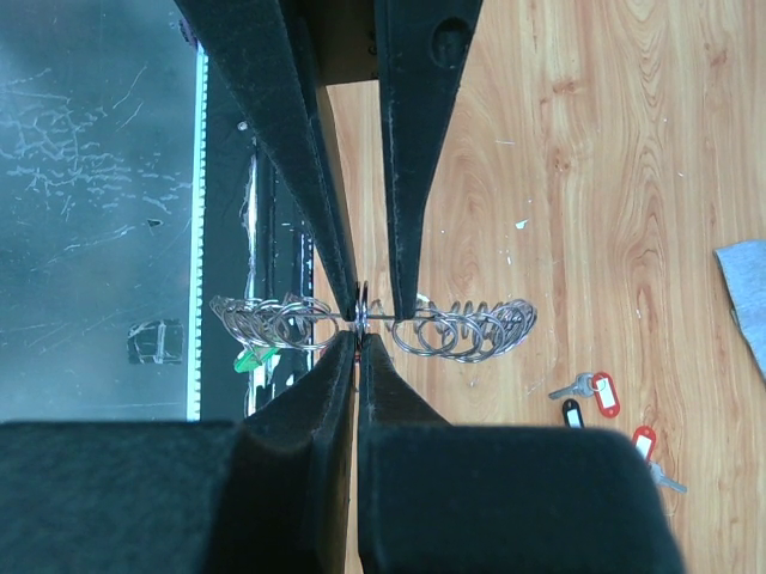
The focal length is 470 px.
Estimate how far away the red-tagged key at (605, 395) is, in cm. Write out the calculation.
Real size ≈ 4.9 cm
Edge pixels: (598, 372), (613, 416)
Size in pixels = √((613 - 598)² + (416 - 372)²) = 46 px
Depth = focal length · real size / size in pixels = 470 · 4.9 / 46 = 50.1 cm
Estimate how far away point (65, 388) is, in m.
0.484
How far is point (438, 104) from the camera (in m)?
0.100
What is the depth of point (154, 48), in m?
0.517
